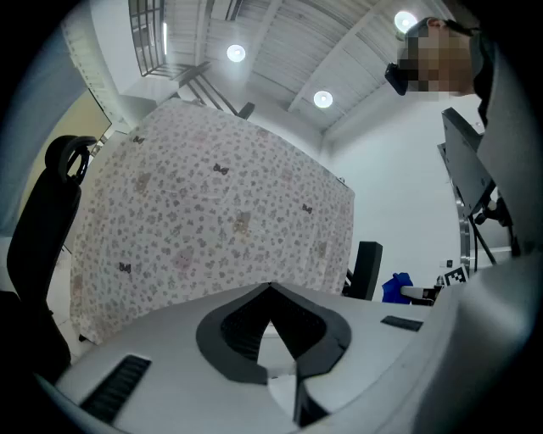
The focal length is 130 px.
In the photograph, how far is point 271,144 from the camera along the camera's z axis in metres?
0.813

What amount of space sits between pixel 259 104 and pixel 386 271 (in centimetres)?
550.3

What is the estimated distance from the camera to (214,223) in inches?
24.19

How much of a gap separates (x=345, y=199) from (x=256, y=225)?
0.877m

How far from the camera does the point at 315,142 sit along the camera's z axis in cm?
422.1

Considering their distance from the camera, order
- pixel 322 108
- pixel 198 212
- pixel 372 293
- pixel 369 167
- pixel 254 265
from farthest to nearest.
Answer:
pixel 322 108
pixel 369 167
pixel 372 293
pixel 254 265
pixel 198 212

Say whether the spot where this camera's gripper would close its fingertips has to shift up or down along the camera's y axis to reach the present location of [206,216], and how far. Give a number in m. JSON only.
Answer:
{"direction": "up", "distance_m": 0.050}

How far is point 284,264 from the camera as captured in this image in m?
0.738

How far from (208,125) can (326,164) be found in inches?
161.69

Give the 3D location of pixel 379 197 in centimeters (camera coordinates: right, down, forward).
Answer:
(204.2, -34.3, 202.6)

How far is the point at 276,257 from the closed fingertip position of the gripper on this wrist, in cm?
64.0

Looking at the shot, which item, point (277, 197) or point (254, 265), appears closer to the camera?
point (254, 265)

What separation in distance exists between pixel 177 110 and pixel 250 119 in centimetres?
348.8

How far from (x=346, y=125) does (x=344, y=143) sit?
760 mm

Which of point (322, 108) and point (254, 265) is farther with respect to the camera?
point (322, 108)

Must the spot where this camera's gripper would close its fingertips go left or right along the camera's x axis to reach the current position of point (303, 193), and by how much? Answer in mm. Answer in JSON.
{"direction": "right", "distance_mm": 204}

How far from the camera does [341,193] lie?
1.067 meters

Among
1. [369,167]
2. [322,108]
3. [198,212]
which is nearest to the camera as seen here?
[198,212]

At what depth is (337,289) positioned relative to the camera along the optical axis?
0.896 m

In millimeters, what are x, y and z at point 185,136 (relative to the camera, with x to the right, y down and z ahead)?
(-527, -483, 612)

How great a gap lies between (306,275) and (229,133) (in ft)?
3.472

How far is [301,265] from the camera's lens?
2.579ft

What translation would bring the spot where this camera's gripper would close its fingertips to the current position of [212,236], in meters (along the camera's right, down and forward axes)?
(-0.309, 0.053, 0.492)

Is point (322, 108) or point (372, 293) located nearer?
point (372, 293)

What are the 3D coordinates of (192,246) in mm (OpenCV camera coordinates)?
(-395, 150, 561)

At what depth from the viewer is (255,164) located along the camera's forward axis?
74.7 cm

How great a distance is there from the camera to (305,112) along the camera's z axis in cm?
400.4
